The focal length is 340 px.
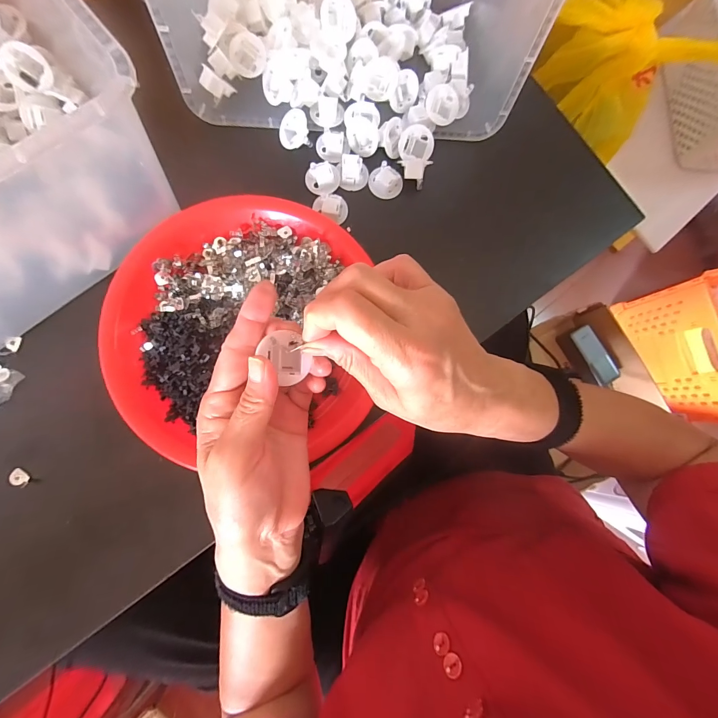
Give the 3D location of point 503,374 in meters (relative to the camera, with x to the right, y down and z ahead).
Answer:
(0.088, 0.009, 0.208)

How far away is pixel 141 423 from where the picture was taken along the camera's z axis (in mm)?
270

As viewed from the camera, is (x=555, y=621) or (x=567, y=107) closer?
(x=555, y=621)

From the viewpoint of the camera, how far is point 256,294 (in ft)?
0.648

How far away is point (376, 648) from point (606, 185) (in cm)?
49.7

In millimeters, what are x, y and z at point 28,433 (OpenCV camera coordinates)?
(-279, 63, 286)

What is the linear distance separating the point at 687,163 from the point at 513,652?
0.910m

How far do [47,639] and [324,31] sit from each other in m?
0.559

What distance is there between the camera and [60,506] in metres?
0.282

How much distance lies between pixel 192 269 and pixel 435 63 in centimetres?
31.0

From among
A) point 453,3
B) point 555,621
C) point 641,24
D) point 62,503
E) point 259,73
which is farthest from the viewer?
point 641,24

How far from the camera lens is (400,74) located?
1.022ft

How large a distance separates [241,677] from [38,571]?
18.4 cm

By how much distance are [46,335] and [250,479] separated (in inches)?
10.01

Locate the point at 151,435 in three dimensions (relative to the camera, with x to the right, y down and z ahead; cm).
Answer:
(-16.5, 6.1, 27.0)

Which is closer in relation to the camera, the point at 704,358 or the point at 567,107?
the point at 567,107

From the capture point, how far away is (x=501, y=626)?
222mm

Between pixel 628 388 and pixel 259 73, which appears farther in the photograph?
pixel 628 388

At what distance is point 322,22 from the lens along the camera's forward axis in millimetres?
302

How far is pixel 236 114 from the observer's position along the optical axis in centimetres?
32.6

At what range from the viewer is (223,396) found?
0.201 m

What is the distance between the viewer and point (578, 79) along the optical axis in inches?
21.39

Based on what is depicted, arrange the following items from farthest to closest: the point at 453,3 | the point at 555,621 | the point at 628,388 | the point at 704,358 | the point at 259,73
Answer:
the point at 704,358
the point at 628,388
the point at 453,3
the point at 259,73
the point at 555,621
